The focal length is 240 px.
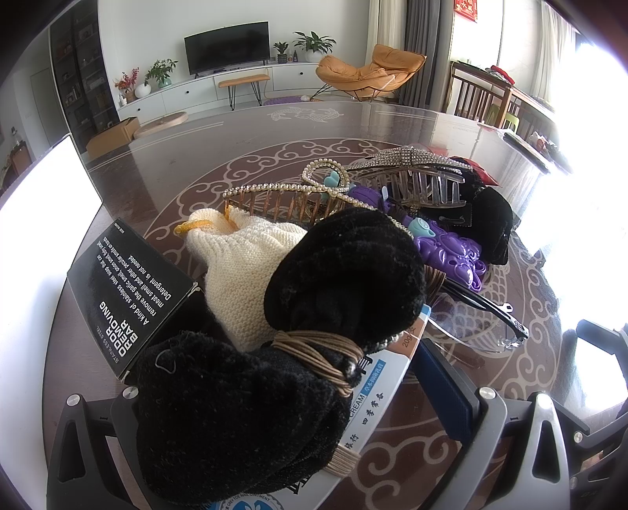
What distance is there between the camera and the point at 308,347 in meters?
0.067

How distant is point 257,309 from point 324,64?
8.057 ft

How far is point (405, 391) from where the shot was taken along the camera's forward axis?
0.104 metres

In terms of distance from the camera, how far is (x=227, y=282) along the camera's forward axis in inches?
4.24

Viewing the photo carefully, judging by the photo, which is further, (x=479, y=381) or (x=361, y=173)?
(x=361, y=173)

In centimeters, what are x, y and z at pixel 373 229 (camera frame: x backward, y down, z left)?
(-8.0, -1.4, -2.2)

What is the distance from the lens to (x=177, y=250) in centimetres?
15.9

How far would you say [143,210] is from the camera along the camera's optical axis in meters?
0.190

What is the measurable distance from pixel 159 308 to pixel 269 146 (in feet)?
0.705

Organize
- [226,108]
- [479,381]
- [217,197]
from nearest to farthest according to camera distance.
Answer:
[479,381], [217,197], [226,108]

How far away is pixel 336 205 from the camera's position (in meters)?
0.144

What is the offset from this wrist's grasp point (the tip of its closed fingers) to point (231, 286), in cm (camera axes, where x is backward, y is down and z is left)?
(2.4, -2.7, 3.5)

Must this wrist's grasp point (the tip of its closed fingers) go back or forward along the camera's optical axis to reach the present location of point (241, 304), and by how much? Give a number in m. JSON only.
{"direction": "back", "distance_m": 0.028}

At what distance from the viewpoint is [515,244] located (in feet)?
0.531

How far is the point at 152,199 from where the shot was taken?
0.650 ft

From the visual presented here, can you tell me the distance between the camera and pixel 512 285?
13.6 cm

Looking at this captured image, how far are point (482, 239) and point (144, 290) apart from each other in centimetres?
22.5

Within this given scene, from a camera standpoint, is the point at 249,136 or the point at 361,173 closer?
the point at 361,173

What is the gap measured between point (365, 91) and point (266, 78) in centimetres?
110.4

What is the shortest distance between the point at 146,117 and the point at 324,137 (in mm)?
3034

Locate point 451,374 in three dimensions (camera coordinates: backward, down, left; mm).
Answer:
(-73, 39, -53)

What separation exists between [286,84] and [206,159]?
8.979 ft

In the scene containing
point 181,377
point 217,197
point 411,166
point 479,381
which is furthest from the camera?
point 217,197

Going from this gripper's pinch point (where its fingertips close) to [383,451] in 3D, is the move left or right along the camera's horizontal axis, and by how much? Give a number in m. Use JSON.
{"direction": "right", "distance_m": 0.035}

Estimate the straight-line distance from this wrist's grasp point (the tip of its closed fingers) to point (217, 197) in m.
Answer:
0.139

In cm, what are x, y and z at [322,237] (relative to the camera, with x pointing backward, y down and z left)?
(-8.4, -1.1, -0.5)

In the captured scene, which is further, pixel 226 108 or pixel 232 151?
pixel 226 108
